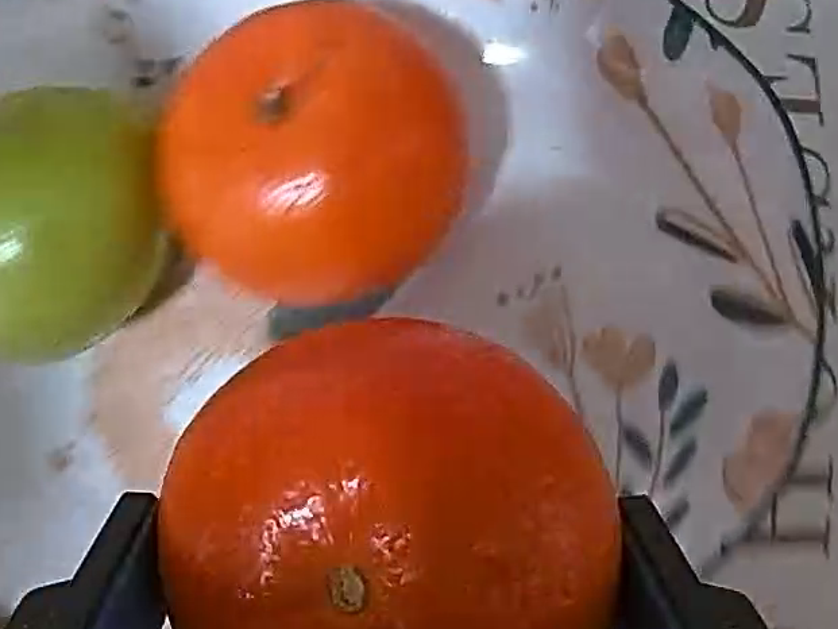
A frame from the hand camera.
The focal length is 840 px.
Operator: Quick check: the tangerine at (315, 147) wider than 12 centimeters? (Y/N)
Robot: N
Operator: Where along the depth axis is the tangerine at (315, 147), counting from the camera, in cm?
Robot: about 14 centimeters
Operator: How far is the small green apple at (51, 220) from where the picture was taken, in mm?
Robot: about 155 millimeters
